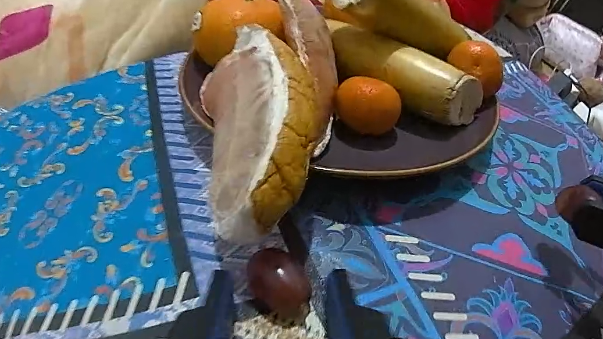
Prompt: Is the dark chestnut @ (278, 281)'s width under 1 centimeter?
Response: No

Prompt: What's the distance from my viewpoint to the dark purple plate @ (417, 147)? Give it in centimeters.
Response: 17.3 centimeters

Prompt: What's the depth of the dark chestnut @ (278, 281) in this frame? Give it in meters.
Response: 0.121 meters

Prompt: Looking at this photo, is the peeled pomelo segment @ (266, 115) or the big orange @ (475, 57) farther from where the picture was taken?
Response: The big orange

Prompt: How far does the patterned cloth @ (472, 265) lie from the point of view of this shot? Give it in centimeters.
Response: 13.9 centimeters

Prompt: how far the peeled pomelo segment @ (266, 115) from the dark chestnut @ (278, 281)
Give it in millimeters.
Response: 56 millimeters

